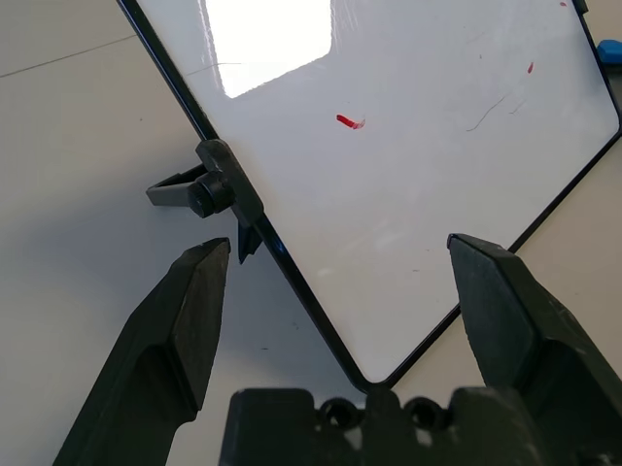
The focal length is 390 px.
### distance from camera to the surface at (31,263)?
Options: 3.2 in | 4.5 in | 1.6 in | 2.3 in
4.5 in

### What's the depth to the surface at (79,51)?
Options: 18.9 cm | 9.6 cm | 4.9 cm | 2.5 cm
18.9 cm

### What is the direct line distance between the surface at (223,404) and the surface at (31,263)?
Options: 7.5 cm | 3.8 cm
7.5 cm

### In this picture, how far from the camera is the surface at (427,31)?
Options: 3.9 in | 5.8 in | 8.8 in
3.9 in

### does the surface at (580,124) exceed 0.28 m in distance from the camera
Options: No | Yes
No

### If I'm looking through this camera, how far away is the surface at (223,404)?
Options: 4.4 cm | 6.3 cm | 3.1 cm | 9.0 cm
9.0 cm

